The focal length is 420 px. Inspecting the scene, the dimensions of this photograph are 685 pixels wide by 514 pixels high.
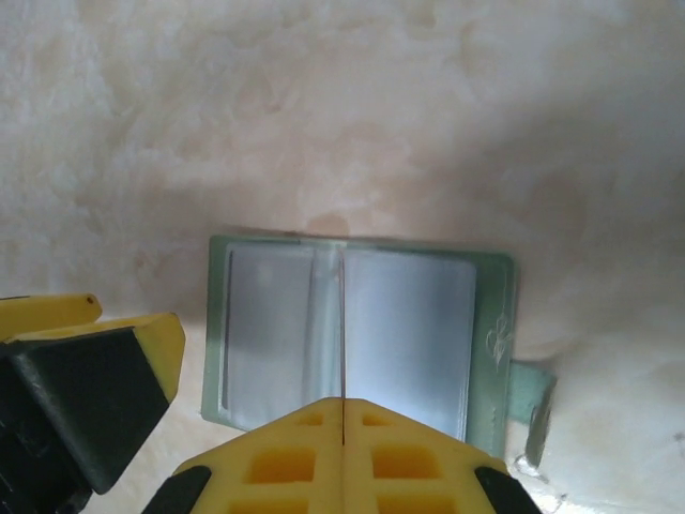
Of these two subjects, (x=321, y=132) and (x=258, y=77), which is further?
(x=258, y=77)

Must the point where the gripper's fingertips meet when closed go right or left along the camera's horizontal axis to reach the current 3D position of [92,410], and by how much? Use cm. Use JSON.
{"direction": "left", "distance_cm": 8.6}

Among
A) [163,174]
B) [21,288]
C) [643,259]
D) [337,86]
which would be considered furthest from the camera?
[21,288]

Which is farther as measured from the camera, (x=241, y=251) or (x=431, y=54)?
(x=241, y=251)

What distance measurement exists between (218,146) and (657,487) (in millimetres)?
250

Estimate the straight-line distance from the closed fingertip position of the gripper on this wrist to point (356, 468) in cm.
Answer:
3.0

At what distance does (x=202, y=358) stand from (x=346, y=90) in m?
0.170

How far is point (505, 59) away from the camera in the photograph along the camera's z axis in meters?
0.162

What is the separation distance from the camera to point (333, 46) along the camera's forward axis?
8.04 inches

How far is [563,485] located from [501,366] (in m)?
0.045

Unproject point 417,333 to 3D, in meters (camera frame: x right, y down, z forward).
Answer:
(0.032, 0.031, 0.179)

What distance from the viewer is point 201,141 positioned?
9.99 inches

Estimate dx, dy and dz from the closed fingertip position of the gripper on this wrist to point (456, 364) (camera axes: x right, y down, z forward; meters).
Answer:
(0.045, 0.006, 0.076)

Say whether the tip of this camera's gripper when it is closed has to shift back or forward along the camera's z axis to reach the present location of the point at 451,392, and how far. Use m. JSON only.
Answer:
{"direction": "forward", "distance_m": 0.078}

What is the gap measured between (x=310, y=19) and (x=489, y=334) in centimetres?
17.4

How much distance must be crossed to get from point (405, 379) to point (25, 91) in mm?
431

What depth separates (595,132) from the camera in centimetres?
14.6

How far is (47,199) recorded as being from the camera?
357 millimetres

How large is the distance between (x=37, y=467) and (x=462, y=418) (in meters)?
0.151

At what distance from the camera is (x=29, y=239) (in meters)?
0.374

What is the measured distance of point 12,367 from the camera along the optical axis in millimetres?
131

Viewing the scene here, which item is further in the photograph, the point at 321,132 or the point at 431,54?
the point at 321,132

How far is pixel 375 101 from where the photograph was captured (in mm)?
192

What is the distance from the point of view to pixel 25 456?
13.4 cm

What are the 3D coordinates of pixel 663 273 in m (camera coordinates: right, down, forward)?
(0.104, 0.004, 0.135)

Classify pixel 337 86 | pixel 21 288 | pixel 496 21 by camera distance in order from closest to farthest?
pixel 496 21
pixel 337 86
pixel 21 288

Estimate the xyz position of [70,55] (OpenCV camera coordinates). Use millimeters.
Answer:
(-223, -169, 341)
